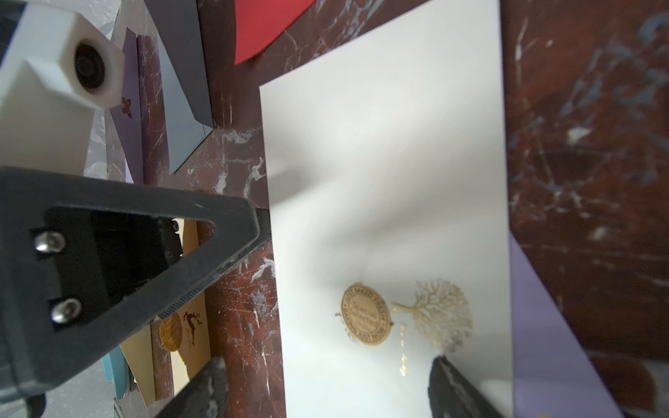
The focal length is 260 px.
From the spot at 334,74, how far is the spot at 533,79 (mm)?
80 mm
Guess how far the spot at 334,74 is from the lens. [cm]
12.9 cm
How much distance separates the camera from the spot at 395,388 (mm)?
108 mm
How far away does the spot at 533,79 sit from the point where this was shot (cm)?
8.1 cm
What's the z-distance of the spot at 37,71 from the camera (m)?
0.103 m
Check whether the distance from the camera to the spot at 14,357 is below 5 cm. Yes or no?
no
